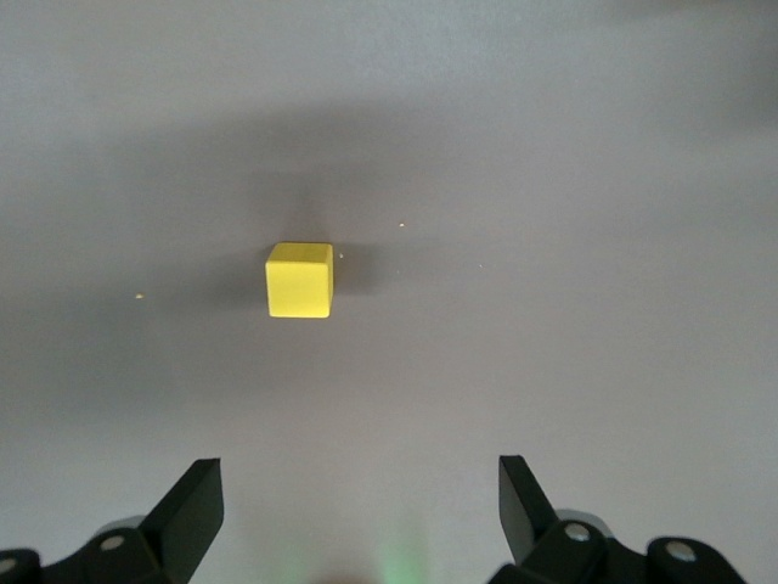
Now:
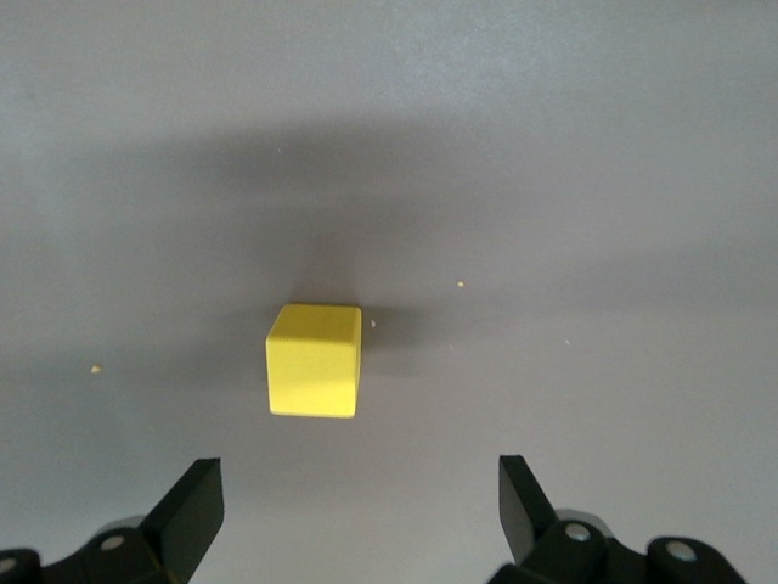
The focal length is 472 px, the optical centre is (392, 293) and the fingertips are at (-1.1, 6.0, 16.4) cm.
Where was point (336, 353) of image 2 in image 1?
[315, 271]
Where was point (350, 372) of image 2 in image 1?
[325, 285]
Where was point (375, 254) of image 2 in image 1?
[342, 205]
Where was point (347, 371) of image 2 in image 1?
[323, 284]
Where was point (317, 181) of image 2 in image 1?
[302, 151]
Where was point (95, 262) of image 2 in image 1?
[138, 215]
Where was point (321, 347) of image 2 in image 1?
[304, 267]
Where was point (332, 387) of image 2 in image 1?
[313, 296]
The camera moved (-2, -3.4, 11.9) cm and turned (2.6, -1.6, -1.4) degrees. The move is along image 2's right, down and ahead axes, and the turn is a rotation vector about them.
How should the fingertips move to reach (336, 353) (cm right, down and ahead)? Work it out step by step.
In image 1: (315, 271)
Lens distortion: small
Corrected for the turn = (315, 271) rotated by (-2.6, 1.6, 1.4) degrees = (329, 291)
Parallax in y = 291 − 353 = -62 px
Pixels from centre = 291 − 293 = -2 px
Depth = (focal length × move down − pixels from centre × move ahead) ÷ parallax = (472 × (-3.4) − (-2) × 11.9) ÷ (-62) = (-1604.8 − (-23.8)) ÷ (-62) = -1581 ÷ (-62) = 25.5 cm
Right of the camera = (x − centre x) × depth ÷ focal length = (336 − 392) × 25.5 ÷ 472 = -3.0 cm
Down from the camera = (y − centre y) × depth ÷ focal length = (353 − 293) × 25.5 ÷ 472 = 3.2 cm
Offset = (right, down, depth) − fingertips = (-3.0, 3.2, 25.5) − (-1.1, 6.0, 16.4) = (-1.9, -2.8, 9.1) cm
Would closing now pinch that exact spot? no
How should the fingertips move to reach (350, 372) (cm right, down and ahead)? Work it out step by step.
In image 1: (325, 285)
Lens distortion: small
Corrected for the turn = (325, 285) rotated by (-2.6, 1.6, 1.4) degrees = (338, 305)
Parallax in y = 305 − 372 = -67 px
Pixels from centre = 305 − 293 = 12 px
Depth = (focal length × move down − pixels from centre × move ahead) ÷ parallax = (472 × (-3.4) − 12 × 11.9) ÷ (-67) = (-1604.8 − 142.8) ÷ (-67) = -1747.6 ÷ (-67) = 26.1 cm
Right of the camera = (x − centre x) × depth ÷ focal length = (350 − 392) × 26.1 ÷ 472 = -2.3 cm
Down from the camera = (y − centre y) × depth ÷ focal length = (372 − 293) × 26.1 ÷ 472 = 4.4 cm
Offset = (right, down, depth) − fingertips = (-2.3, 4.4, 26.1) − (-1.1, 6.0, 16.4) = (-1.2, -1.6, 9.7) cm
Would closing now pinch that exact spot? no
